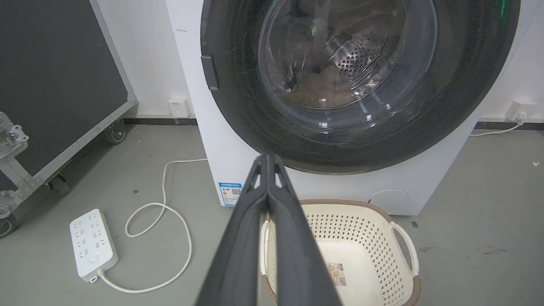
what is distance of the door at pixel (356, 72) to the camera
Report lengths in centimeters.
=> 41.6
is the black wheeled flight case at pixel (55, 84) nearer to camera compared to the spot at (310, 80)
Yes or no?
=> No
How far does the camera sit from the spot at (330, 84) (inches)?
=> 17.3
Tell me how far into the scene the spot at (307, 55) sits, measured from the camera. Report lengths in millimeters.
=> 409
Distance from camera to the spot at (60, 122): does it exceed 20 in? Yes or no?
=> Yes
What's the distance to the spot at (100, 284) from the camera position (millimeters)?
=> 534
